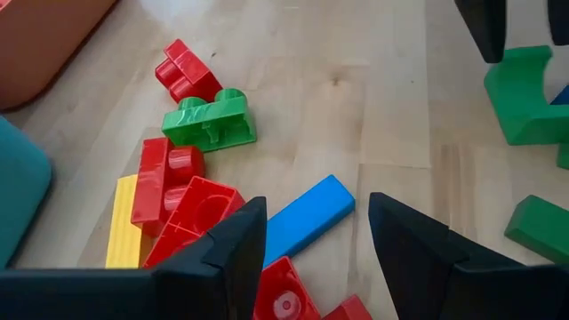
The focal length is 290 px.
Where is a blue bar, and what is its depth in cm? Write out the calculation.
Pixel: (324, 204)
Endpoints: (288, 205), (314, 240)
Span in the image = √((314 - 288)² + (240 - 205)²) = 44 px
Actual span ≈ 2.6 cm
Distance from the camera = focal length · actual span / span in the image = 290 · 2.6 / 44 = 17.1 cm
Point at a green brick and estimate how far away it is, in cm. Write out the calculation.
Pixel: (212, 125)
Endpoints: (163, 131), (249, 113)
Span in the image = √((249 - 163)² + (131 - 113)²) = 88 px
Actual span ≈ 6.4 cm
Distance from the camera = focal length · actual span / span in the image = 290 · 6.4 / 88 = 21.1 cm
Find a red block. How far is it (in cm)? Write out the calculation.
Pixel: (184, 75)
Endpoints: (170, 93), (202, 62)
Span in the image = √((202 - 170)² + (93 - 62)²) = 45 px
Actual span ≈ 3.7 cm
Distance from the camera = focal length · actual span / span in the image = 290 · 3.7 / 45 = 23.8 cm
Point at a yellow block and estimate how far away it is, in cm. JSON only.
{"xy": [129, 247], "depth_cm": 18.6}
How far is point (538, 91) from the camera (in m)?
0.190
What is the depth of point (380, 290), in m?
0.161
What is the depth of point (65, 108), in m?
0.287
